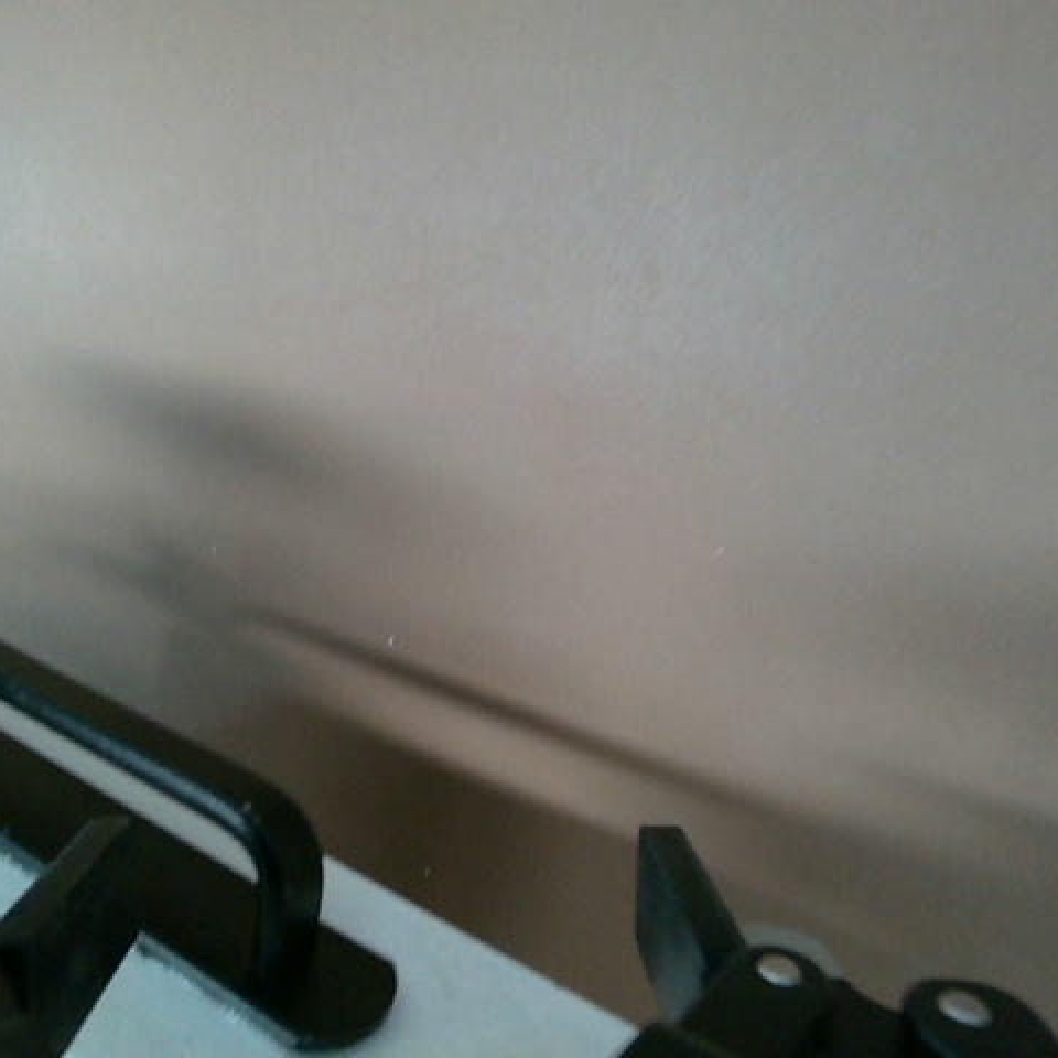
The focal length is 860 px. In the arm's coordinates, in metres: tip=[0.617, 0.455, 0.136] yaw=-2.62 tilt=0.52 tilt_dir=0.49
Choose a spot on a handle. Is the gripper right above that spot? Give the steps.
Handle: at (71, 717)
Where the gripper would land: (621, 675)
Error right in the image: about -0.074 m
Error up in the image: about 0.018 m (measured parallel to the ground, though from here the point appears below the landing spot)
Image right, in the arm's axes = (cos(yaw), sin(yaw)) = (cos(-2.62), sin(-2.62)) = (-0.867, -0.498)
Image up, in the arm's axes = (-sin(yaw), cos(yaw)) = (0.498, -0.867)
Move = error right * image right + error up * image up = -0.074 * (-0.867, -0.498) + 0.018 * (0.498, -0.867) = (0.073, 0.021) m
Target = tip + move = (0.617, 0.455) + (0.073, 0.021) = (0.690, 0.476) m
Length of the move = sqrt(0.073^2 + 0.021^2) = 0.076 m
Lined up (within 0.02 m)? 0.076 >= 0.02, so no
